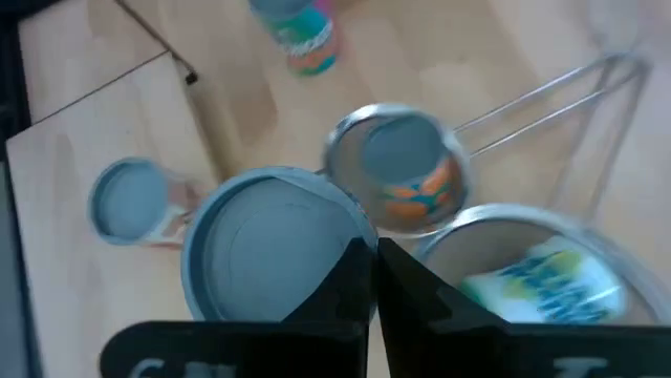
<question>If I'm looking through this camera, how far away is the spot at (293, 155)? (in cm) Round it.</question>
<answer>I'd estimate 34 cm.</answer>
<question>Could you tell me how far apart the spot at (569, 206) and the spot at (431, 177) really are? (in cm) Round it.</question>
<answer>That's roughly 14 cm.</answer>
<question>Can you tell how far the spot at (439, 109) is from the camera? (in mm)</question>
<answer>Around 321 mm.</answer>
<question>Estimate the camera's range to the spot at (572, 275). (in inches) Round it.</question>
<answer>Approximately 8 in.</answer>
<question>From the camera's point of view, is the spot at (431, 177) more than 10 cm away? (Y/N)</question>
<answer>Y</answer>
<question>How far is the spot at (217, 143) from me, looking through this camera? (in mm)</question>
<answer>359 mm from the camera.</answer>
